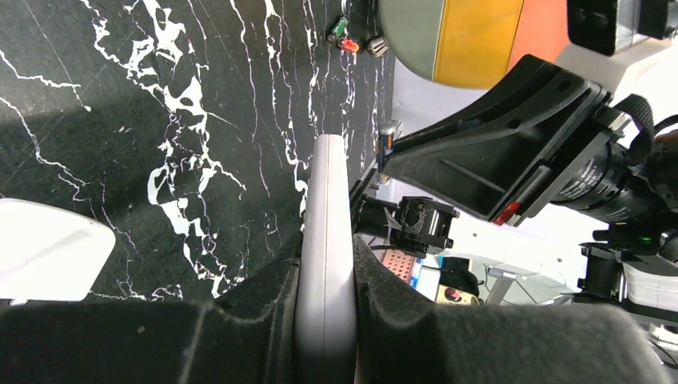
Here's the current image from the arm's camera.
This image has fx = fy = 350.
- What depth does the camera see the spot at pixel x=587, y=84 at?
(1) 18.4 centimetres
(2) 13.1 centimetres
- 1
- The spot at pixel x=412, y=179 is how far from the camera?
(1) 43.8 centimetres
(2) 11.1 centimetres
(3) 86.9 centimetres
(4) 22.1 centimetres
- 4
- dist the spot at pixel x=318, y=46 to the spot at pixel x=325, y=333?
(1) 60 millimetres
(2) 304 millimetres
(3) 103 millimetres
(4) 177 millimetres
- 2
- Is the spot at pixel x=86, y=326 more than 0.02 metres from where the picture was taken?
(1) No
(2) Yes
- 2
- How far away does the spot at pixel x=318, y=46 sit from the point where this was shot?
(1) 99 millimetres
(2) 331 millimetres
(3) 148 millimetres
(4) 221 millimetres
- 2
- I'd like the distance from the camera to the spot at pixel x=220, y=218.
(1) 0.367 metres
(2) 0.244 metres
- 2
